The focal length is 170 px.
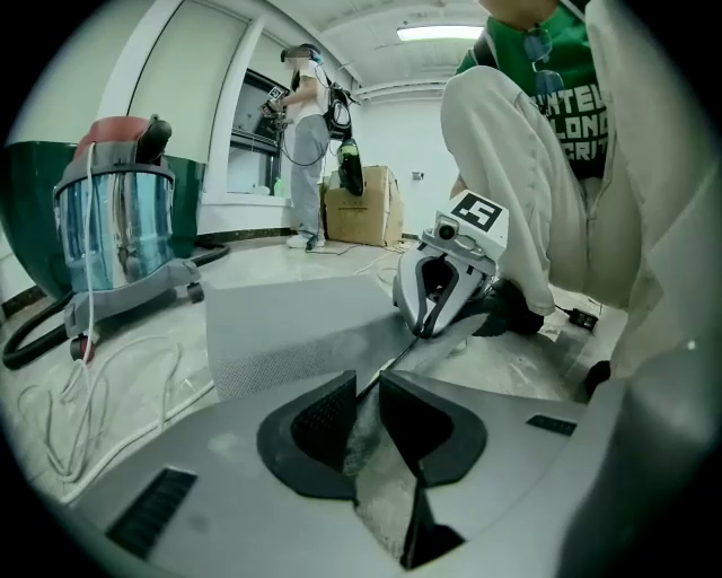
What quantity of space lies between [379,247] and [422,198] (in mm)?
1827

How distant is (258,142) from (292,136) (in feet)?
1.295

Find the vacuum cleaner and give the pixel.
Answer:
(117, 227)

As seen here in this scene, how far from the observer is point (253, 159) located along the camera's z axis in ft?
4.894

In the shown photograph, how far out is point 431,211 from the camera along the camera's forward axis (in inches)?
99.30

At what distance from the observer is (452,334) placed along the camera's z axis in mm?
150

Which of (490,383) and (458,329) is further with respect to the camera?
(490,383)

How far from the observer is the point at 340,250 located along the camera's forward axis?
1.112 m

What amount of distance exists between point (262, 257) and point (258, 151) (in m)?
1.770

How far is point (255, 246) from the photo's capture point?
42.44 inches

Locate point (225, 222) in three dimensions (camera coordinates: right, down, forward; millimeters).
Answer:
(-1230, -580, 1200)

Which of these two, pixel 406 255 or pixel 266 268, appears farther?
pixel 266 268

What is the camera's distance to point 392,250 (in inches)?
50.51

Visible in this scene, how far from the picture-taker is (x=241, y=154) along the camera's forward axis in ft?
4.432

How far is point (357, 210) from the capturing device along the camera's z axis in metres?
1.405

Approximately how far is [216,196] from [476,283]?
1.798 metres

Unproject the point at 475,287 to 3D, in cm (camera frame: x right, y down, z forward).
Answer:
(12.1, -0.2, 16.9)

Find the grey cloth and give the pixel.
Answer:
(293, 321)

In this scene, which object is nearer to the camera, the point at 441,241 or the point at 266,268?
the point at 441,241
